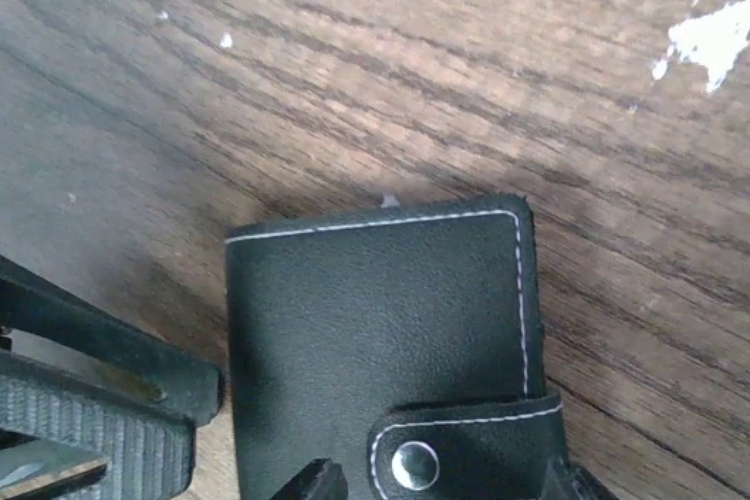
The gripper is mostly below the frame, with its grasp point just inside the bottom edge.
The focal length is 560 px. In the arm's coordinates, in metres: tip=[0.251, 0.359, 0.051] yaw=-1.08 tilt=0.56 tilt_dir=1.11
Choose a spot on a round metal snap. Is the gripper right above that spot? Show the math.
Round metal snap: at (415, 460)
Spot straight below the gripper: (468, 472)
Offset right in the image: about -0.011 m
Offset up in the image: about 0.001 m
Image right, in the arm's axes = (cos(yaw), sin(yaw)) = (cos(-1.08), sin(-1.08)) = (0.471, -0.882)
Image up, in the arm's axes = (-sin(yaw), cos(yaw)) = (0.882, 0.471)
Move = offset right * image right + offset up * image up = -0.011 * (0.471, -0.882) + 0.001 * (0.882, 0.471) = (-0.004, 0.010) m
Target = tip + move = (0.251, 0.359) + (-0.004, 0.010) = (0.247, 0.369) m
Length of the move = sqrt((-0.004)^2 + 0.010^2) = 0.011 m
Lined up (within 0.02 m)? 0.011 < 0.02, so yes
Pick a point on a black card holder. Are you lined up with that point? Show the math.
Black card holder: at (387, 330)
Spot straight below the gripper: (468, 472)
Offset right in the image: about -0.019 m
Offset up in the image: about 0.027 m
Image right, in the arm's axes = (cos(yaw), sin(yaw)) = (cos(-1.08), sin(-1.08)) = (0.471, -0.882)
Image up, in the arm's axes = (-sin(yaw), cos(yaw)) = (0.882, 0.471)
Move = offset right * image right + offset up * image up = -0.019 * (0.471, -0.882) + 0.027 * (0.882, 0.471) = (0.015, 0.029) m
Target = tip + move = (0.251, 0.359) + (0.015, 0.029) = (0.266, 0.388) m
Length of the move = sqrt(0.015^2 + 0.029^2) = 0.033 m
Lined up (within 0.02 m)? 0.033 >= 0.02, so no
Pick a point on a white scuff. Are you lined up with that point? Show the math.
White scuff: at (712, 39)
Spot straight below the gripper: (468, 472)
Offset right in the image: about 0.045 m
Offset up in the image: about 0.086 m
Image right, in the arm's axes = (cos(yaw), sin(yaw)) = (cos(-1.08), sin(-1.08)) = (0.471, -0.882)
Image up, in the arm's axes = (-sin(yaw), cos(yaw)) = (0.882, 0.471)
Move = offset right * image right + offset up * image up = 0.045 * (0.471, -0.882) + 0.086 * (0.882, 0.471) = (0.097, 0.001) m
Target = tip + move = (0.251, 0.359) + (0.097, 0.001) = (0.348, 0.360) m
Length of the move = sqrt(0.097^2 + 0.001^2) = 0.097 m
Lined up (within 0.02 m)? 0.097 >= 0.02, so no
